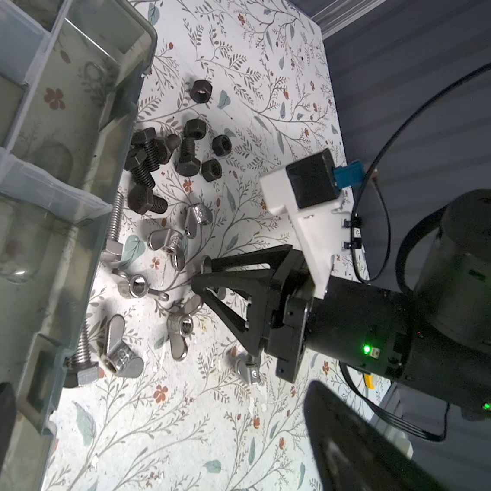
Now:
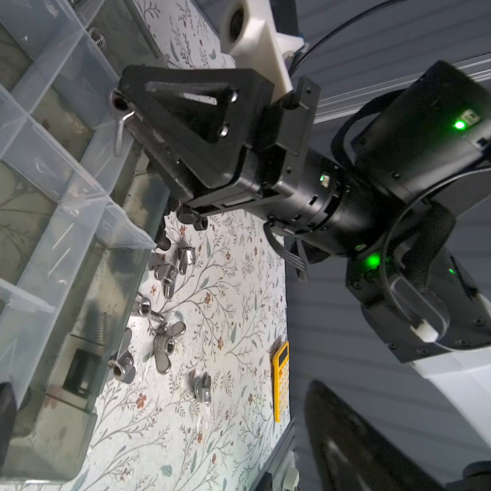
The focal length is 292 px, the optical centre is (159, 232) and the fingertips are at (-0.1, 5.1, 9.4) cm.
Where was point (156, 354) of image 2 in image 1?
[171, 337]
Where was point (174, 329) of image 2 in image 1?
[190, 305]
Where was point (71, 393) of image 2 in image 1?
[30, 406]
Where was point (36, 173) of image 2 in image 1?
out of view
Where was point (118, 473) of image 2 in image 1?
[142, 479]
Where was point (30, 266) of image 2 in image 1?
out of view
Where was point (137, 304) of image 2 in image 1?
[124, 284]
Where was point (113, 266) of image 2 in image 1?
[85, 244]
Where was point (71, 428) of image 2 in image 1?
[30, 447]
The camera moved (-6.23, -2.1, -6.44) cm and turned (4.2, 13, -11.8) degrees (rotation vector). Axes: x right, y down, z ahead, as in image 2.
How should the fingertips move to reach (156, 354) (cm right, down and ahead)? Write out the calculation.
In image 1: (171, 337)
Lens distortion: small
Corrected for the turn = (171, 337) rotated by (-4.2, -13, 11.8) degrees = (78, 358)
Disparity in x = 78 − 156 = -78 px
Pixels from centre = 78 − 159 = -81 px
Depth = (focal length × move right − pixels from centre × move ahead) ÷ disparity = (292 × (-6.23) − (-81) × (-6.44)) ÷ (-78) = (-1819.16 − 521.64) ÷ (-78) = -2340.8 ÷ (-78) = 30.0 cm
Right of the camera ≈ -0.3 cm
Down from the camera ≈ 11.7 cm
Offset = (right, down, depth) − fingertips = (-0.3, 11.7, 30.0) − (-0.1, 5.1, 9.4) = (-0.2, 6.6, 20.6) cm
Between the fingers? no
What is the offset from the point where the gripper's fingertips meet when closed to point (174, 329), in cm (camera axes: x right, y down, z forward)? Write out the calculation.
In image 1: (190, 305)
Lens distortion: small
Corrected for the turn = (190, 305) rotated by (-4.2, -13, 11.8) degrees = (105, 327)
Disparity in x = 105 − 174 = -69 px
Pixels from centre = 105 − 159 = -54 px
Depth = (focal length × move right − pixels from centre × move ahead) ÷ disparity = (292 × (-6.23) − (-54) × (-6.44)) ÷ (-69) = (-1819.16 − 347.76) ÷ (-69) = -2166.92 ÷ (-69) = 31.4 cm
Right of the camera ≈ 1.6 cm
Down from the camera ≈ 9.8 cm
Offset = (right, down, depth) − fingertips = (1.6, 9.8, 31.4) − (-0.1, 5.1, 9.4) = (1.7, 4.7, 22.0) cm
Between the fingers? no
